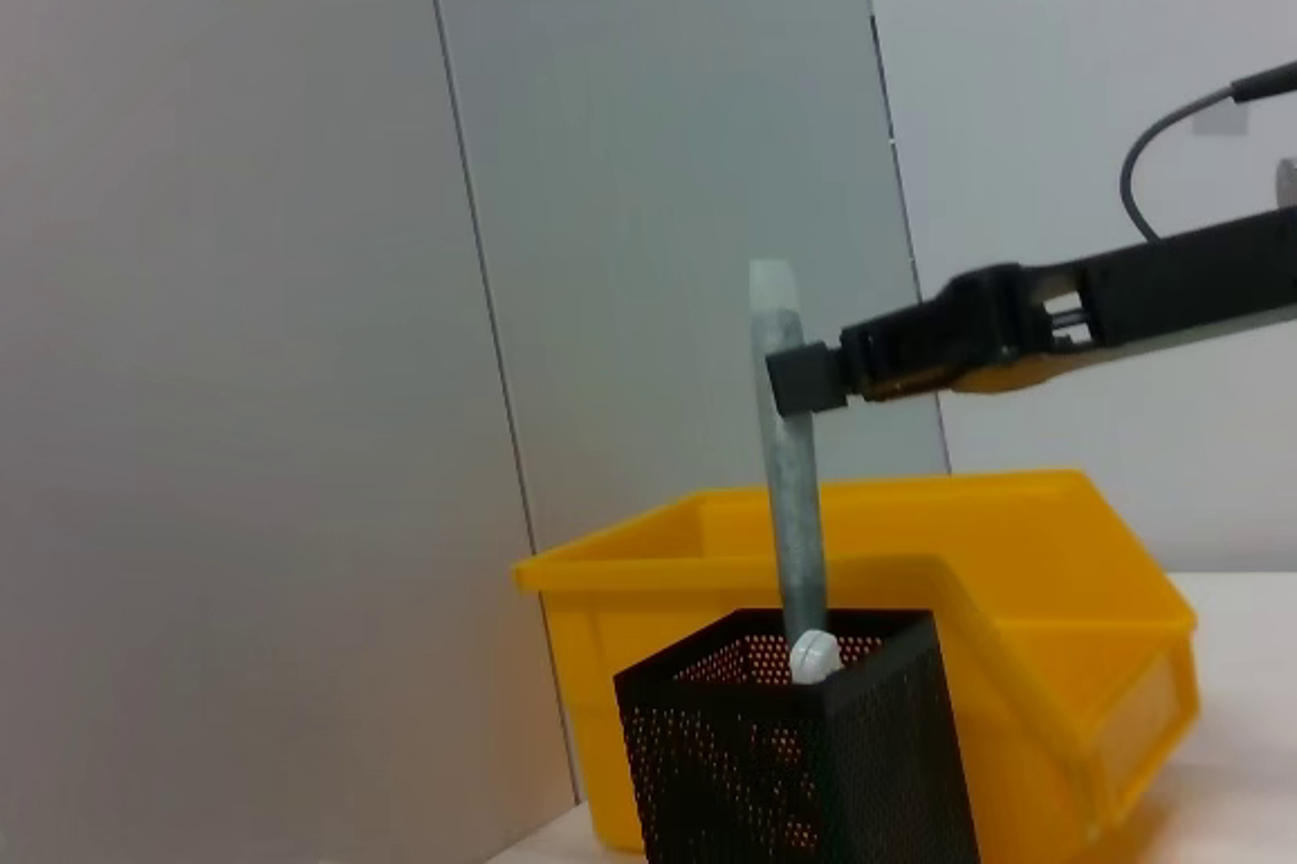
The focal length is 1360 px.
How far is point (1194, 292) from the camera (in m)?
0.365
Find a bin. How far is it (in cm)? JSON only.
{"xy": [1062, 622], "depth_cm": 54.6}
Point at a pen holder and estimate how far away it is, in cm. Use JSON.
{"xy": [764, 768], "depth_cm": 37.3}
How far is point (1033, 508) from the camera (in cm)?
54.8
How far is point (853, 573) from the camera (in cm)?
45.3
